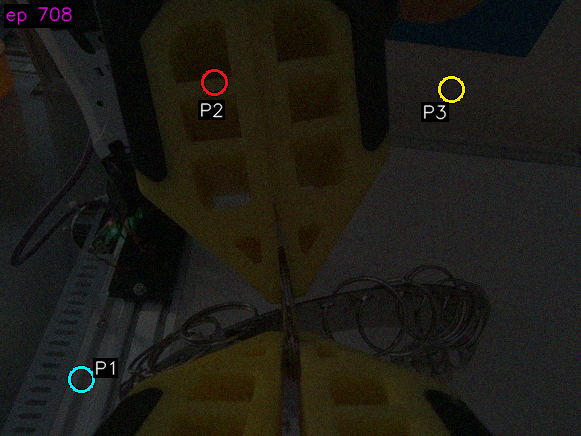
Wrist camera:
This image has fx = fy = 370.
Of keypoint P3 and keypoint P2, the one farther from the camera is keypoint P3.
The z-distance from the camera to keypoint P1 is 14 inches.
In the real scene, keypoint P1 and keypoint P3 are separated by 27 inches, point to point.
